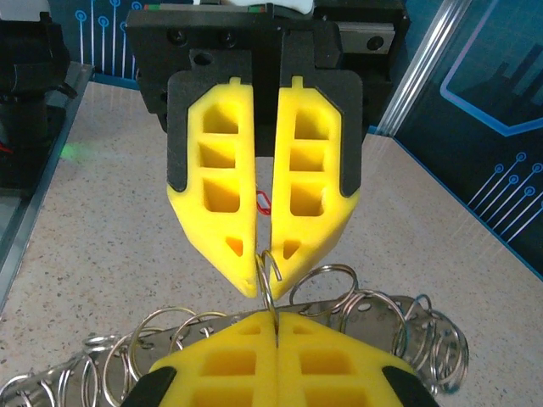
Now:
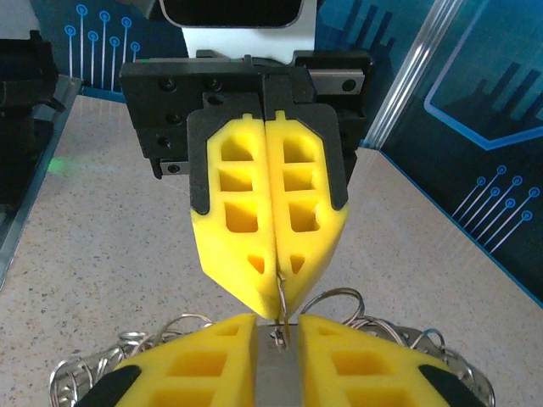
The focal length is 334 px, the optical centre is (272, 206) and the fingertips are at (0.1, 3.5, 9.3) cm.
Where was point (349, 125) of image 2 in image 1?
[372, 89]
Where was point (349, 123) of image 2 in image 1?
[373, 88]
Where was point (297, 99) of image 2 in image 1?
[319, 63]
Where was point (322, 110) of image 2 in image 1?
[346, 78]
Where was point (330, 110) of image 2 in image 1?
[355, 79]
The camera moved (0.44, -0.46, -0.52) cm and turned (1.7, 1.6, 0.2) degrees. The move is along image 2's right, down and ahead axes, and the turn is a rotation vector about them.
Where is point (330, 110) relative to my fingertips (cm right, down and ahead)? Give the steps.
Same point in image 1: (355, 79)
Lens distortion: small
Corrected for the turn = (355, 79) rotated by (-1.7, -1.6, -0.2) degrees = (344, 91)
Disparity in y = 91 - 110 = -19 px
Pixels from centre = 91 - 206 = -115 px
Depth = (focal length * move down - pixels from centre * move ahead) / disparity = (334 * (-0.46) - (-115) * (-0.52)) / (-19) = (-153.64 - 59.8) / (-19) = -213.44 / (-19) = 11.2 cm
Right of the camera = (x - centre x) * depth / focal length = (330 - 272) * 11.2 / 334 = 1.9 cm
Down from the camera = (y - centre y) * depth / focal length = (110 - 206) * 11.2 / 334 = -3.2 cm
From the fingertips = (right, down, depth) - fingertips = (1.9, -3.2, 11.2) - (0.1, 3.5, 9.3) = (1.8, -6.7, 1.9) cm
If I closed now, would that point be between the fingertips? no
